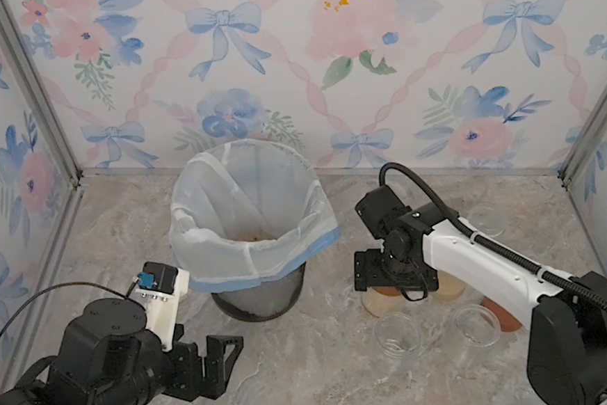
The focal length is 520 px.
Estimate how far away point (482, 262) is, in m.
0.601
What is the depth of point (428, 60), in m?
1.050
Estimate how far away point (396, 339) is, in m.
0.955
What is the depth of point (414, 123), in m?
1.173
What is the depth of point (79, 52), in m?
1.029
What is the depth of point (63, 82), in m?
1.074
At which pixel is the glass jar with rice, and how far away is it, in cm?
(394, 332), 97.0 cm
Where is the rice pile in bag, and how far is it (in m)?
(254, 234), 1.053 m
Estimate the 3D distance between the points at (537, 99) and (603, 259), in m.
0.378
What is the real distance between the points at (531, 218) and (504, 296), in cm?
65.0
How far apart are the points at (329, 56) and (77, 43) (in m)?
0.495
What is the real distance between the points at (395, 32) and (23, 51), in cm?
71.8
